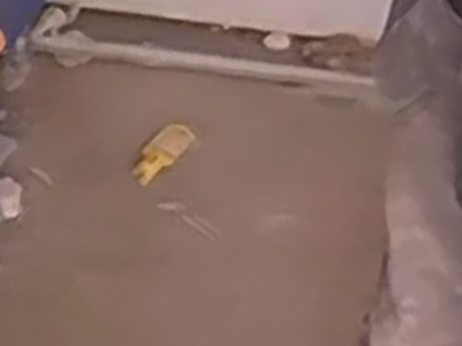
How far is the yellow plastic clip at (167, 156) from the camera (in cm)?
163.6
